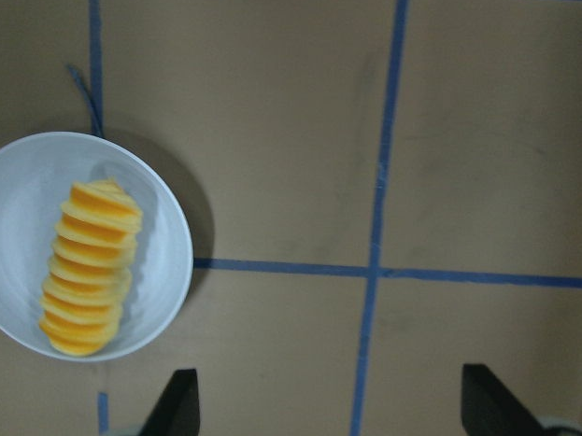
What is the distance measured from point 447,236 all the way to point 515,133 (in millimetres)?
101

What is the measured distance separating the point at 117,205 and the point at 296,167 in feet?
0.49

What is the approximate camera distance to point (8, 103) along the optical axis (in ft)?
1.20

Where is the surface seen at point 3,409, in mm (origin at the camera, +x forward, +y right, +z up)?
(428, -285, -190)

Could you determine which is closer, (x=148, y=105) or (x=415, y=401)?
(x=148, y=105)

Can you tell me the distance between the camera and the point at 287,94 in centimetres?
35.8

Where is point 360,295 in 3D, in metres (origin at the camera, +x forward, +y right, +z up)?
(0.393, 0.063, -0.070)

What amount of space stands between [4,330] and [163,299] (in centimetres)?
14.0

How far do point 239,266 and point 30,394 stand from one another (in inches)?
9.75

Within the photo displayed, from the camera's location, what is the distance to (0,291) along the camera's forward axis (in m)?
0.39

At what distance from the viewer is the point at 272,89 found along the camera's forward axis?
35.7 centimetres

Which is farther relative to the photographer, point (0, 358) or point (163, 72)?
point (0, 358)

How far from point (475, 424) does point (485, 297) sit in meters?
0.28

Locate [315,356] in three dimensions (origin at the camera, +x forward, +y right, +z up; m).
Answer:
(0.406, 0.023, -0.129)

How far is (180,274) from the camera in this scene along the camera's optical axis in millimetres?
379

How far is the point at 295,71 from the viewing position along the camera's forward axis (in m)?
0.35

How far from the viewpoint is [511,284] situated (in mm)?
388

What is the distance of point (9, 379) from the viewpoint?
422mm

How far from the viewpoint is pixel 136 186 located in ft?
1.24

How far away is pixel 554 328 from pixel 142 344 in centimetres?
37.1

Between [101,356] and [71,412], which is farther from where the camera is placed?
[71,412]
